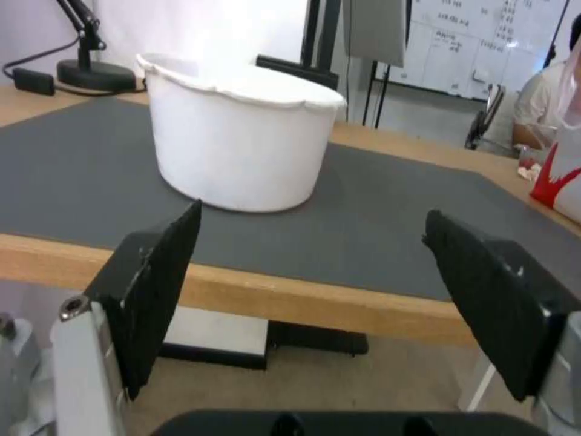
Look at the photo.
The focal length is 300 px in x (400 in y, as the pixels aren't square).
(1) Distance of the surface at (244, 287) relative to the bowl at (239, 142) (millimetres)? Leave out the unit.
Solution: 101
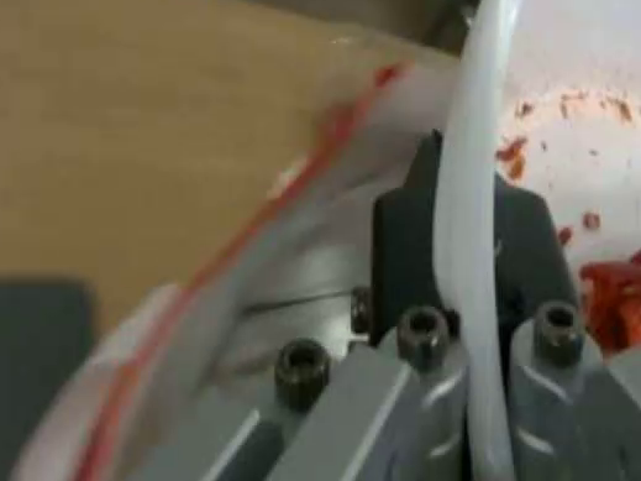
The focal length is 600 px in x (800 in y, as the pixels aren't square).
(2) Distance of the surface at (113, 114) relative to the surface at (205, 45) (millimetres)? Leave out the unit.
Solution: 116
